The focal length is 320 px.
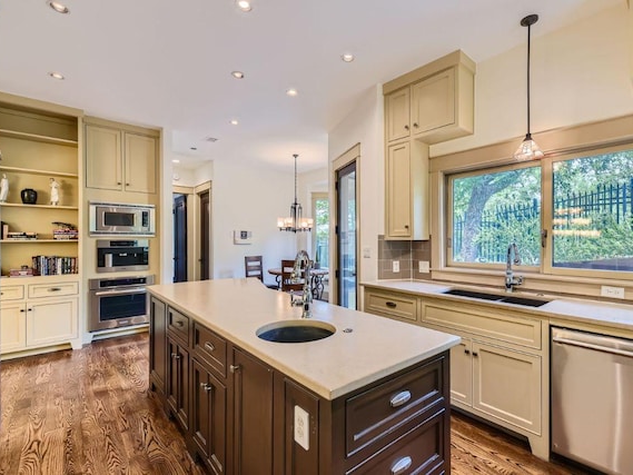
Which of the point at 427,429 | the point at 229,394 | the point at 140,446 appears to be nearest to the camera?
the point at 427,429

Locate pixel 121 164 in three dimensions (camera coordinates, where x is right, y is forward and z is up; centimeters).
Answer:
(-262, 451, 99)

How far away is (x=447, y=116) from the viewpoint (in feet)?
8.84

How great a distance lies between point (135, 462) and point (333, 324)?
1550 mm

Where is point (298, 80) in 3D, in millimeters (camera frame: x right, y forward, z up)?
(-168, 3161, 1524)

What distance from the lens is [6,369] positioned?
3454 millimetres

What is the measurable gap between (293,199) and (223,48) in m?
4.77

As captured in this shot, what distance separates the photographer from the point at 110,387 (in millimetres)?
3005

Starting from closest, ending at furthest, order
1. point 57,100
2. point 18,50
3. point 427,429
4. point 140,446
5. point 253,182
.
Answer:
point 427,429 < point 140,446 < point 18,50 < point 57,100 < point 253,182

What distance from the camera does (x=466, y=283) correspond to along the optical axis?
2.83m

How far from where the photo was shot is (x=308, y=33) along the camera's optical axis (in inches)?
96.0

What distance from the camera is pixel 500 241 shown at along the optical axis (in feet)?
9.11

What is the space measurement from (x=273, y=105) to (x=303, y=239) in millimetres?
4014

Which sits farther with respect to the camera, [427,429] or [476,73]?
[476,73]

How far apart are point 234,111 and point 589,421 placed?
13.8ft

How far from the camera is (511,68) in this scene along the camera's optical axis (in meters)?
2.56

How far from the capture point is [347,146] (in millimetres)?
3942

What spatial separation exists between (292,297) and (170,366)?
1036 millimetres

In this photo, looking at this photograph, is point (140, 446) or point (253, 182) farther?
point (253, 182)

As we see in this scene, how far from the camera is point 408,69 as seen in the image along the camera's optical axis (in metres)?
2.91

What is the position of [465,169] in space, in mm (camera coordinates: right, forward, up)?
(1382, 2943, 628)

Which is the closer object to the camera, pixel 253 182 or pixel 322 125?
pixel 322 125

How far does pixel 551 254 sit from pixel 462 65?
66.2 inches
